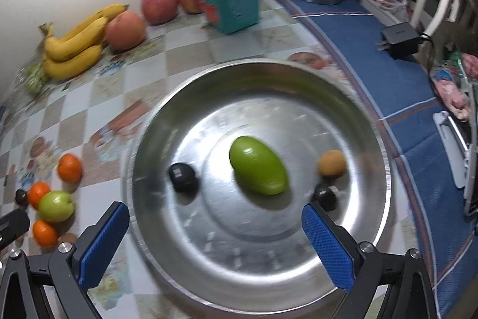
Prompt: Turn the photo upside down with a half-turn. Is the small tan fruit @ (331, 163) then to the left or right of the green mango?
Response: Left

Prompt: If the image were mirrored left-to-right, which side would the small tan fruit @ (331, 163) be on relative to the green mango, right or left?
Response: Left

